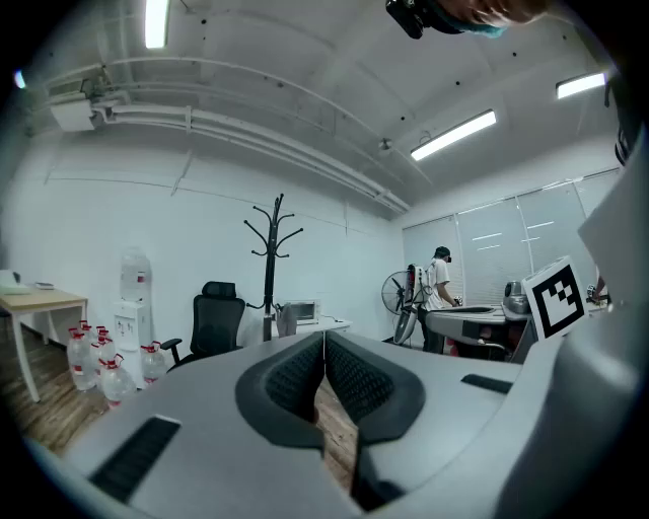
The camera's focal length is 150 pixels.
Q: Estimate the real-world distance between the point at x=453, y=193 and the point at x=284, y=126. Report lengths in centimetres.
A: Roughly 350 centimetres.
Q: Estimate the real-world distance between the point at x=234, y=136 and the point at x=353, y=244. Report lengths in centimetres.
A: Roughly 252 centimetres.
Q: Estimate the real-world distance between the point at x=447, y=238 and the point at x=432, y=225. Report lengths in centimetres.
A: Roughly 46 centimetres.
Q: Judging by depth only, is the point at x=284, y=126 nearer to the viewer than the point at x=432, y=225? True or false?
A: True.
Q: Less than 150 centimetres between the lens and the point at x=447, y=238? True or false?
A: False.
